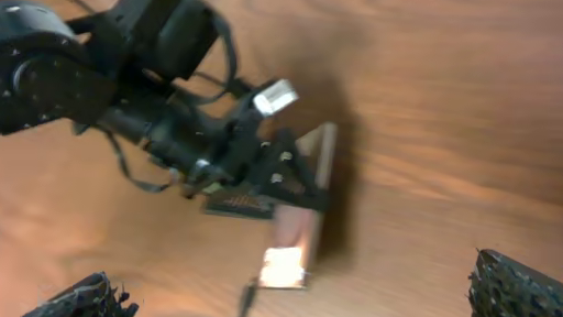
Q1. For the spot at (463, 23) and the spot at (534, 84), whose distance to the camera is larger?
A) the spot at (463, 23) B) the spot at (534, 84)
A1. A

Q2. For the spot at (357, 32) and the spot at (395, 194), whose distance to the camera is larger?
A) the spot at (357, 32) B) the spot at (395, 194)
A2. A

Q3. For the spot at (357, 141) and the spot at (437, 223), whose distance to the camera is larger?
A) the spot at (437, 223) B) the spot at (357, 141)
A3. B

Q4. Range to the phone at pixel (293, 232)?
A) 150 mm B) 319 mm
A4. B

